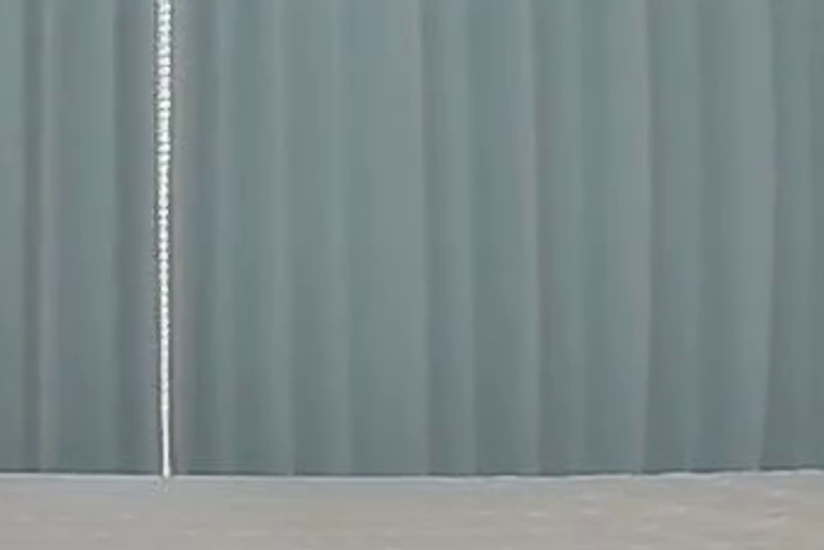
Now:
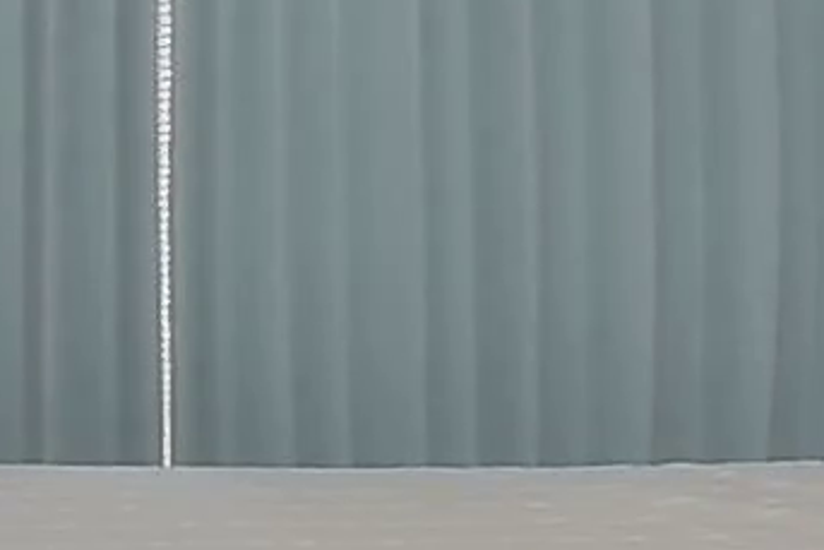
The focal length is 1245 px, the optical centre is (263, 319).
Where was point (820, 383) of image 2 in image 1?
[815, 391]
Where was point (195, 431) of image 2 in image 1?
[194, 440]
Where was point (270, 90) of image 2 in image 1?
[269, 99]
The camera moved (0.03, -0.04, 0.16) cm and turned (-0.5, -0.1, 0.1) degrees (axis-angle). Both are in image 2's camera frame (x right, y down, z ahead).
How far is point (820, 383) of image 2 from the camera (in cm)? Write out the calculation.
Match in image 1: (815, 391)
Lens distortion: too large to triangulate
Depth ≈ 199.2 cm
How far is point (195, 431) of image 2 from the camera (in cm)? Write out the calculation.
Match in image 1: (194, 440)
Lens distortion: small
Without the rotation = (194, 440) rotated by (0.5, 0.1, -0.1) degrees = (196, 429)
Shift in y = 429 - 431 = -2 px, too small to triangulate
Depth ≈ 195.6 cm
